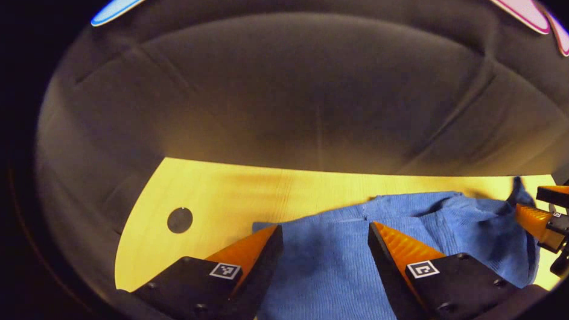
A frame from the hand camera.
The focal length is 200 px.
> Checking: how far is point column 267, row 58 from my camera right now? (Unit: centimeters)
around 15.1 cm
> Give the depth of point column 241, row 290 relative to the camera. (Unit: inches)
around 2.7 in
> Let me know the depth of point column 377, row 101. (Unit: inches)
around 6.6 in
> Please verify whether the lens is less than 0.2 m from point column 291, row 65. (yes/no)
yes
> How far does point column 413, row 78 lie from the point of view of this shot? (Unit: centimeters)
around 12.7 cm
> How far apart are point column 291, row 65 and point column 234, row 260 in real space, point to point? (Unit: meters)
around 0.174 m
